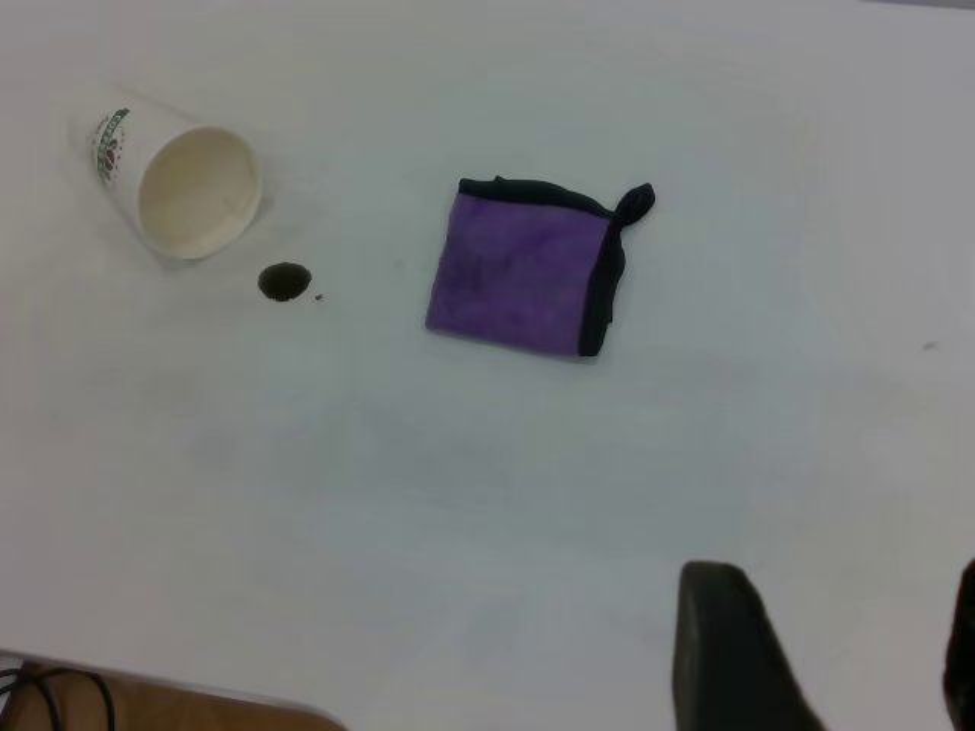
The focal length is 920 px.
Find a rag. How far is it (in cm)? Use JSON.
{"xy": [524, 271], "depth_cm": 58.3}
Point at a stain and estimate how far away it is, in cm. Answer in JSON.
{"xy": [285, 282], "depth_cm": 59.8}
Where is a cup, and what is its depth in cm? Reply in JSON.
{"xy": [185, 180], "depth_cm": 60.9}
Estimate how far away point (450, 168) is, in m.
0.644
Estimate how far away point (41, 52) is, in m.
0.729
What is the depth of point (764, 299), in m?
0.573
